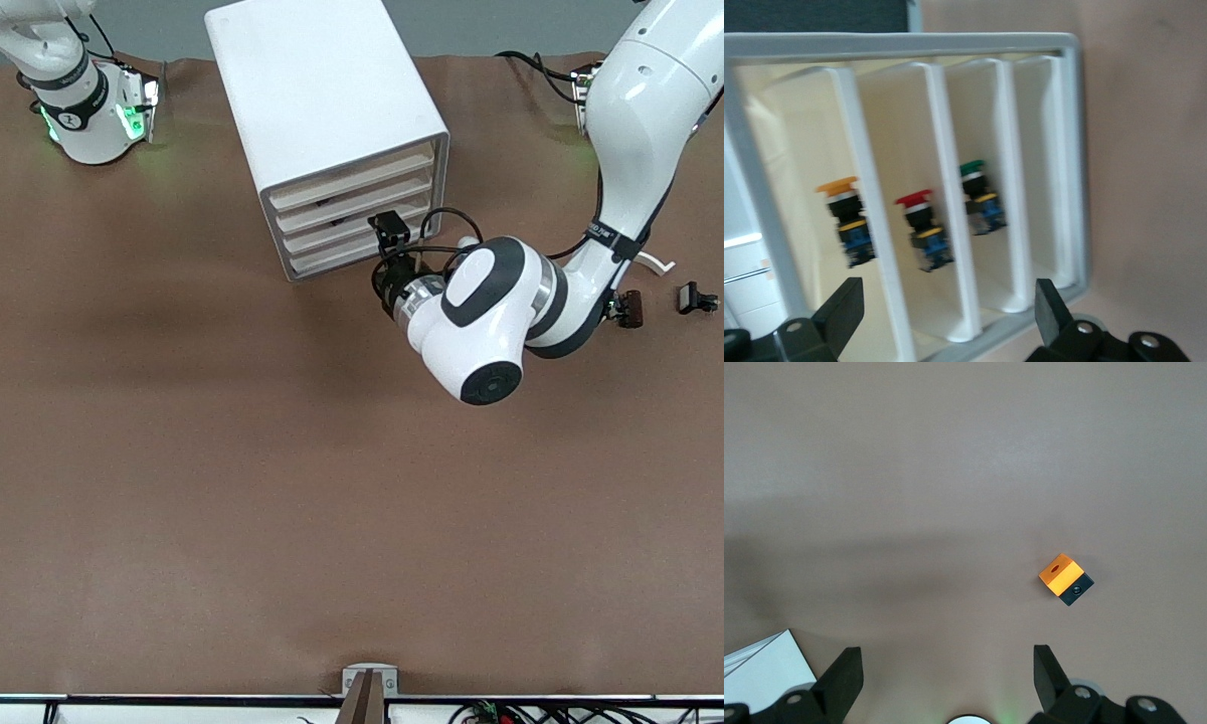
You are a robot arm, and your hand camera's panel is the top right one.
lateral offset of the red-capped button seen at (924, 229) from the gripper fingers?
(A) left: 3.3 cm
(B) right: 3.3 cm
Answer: (A)
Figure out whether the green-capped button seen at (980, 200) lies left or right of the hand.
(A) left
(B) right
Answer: (B)
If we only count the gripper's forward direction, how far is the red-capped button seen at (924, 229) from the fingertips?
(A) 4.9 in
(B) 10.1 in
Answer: (A)
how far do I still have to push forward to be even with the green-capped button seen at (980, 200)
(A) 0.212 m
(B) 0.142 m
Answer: (B)
